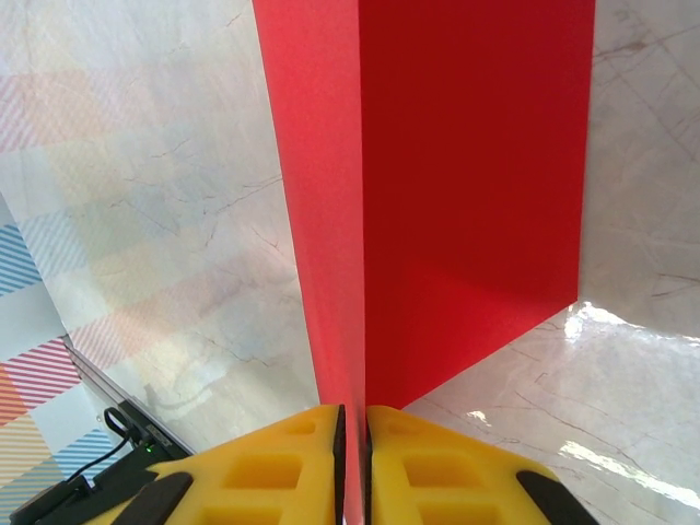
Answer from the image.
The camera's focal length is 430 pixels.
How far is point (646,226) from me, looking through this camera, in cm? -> 8.6 cm.
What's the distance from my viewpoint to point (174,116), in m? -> 0.186 m.
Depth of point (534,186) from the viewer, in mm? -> 87 mm.
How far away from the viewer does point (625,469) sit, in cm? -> 11.0 cm.
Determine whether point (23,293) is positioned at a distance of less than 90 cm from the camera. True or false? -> True.
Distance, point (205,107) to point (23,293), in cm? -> 57.5 cm.
